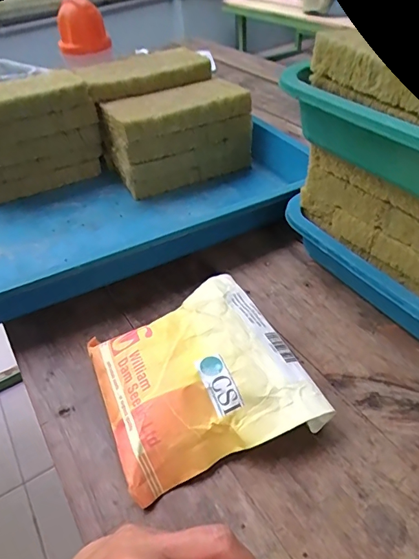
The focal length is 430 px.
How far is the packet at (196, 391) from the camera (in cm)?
28.2
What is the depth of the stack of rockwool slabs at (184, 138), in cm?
48.0
